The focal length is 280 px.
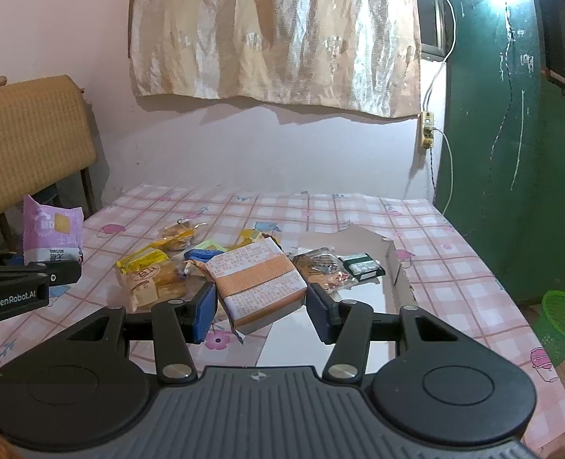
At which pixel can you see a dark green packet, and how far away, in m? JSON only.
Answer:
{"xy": [362, 266], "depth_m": 0.427}

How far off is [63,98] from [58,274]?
1.12 m

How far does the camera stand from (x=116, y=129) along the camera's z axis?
1125 mm

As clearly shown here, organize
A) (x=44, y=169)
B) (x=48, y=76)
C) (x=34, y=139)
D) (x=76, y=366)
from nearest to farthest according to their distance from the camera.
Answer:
1. (x=76, y=366)
2. (x=34, y=139)
3. (x=44, y=169)
4. (x=48, y=76)

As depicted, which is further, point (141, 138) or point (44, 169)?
point (141, 138)

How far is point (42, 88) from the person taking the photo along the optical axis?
70.2 centimetres

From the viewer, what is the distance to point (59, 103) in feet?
2.57

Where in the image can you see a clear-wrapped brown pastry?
(316, 266)

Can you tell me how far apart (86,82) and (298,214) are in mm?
1275

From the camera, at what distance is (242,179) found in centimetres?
122.8

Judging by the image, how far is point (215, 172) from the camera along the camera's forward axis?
47.96 inches

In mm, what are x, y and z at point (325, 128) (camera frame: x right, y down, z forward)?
(181, -414, 1104)

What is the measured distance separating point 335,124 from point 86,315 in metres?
1.08

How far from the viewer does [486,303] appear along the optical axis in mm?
354

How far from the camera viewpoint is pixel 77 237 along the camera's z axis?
195mm

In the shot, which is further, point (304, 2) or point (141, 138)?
point (141, 138)

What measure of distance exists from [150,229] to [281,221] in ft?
0.93

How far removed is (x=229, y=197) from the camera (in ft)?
2.37

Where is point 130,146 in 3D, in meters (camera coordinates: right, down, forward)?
(-0.723, -0.397, 1.166)

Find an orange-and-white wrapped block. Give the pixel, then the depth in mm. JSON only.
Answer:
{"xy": [259, 283], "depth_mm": 142}
